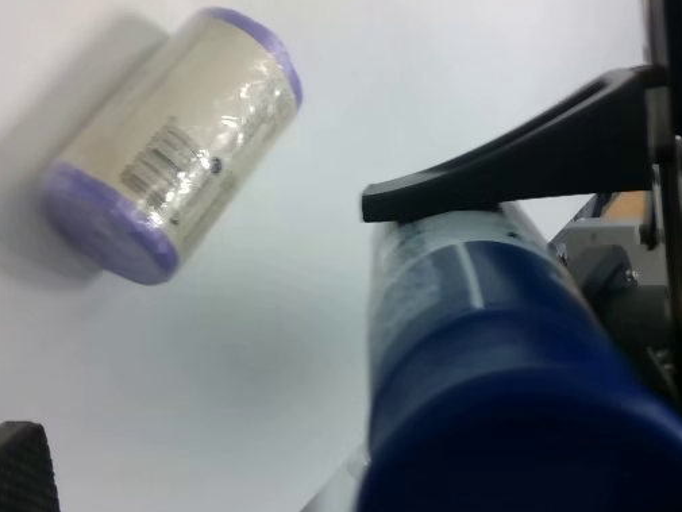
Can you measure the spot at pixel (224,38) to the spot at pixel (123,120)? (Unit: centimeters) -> roughly 5.8cm
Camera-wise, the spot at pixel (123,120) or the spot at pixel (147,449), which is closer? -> the spot at pixel (123,120)
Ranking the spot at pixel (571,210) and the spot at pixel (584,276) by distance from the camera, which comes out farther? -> the spot at pixel (571,210)
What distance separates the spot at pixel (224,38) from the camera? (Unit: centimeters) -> roughly 36.0cm
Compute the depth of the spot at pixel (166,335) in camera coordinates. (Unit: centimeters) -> roughly 40.3cm
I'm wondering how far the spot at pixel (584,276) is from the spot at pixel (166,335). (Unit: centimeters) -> roughly 30.6cm
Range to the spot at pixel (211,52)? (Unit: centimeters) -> roughly 35.6cm
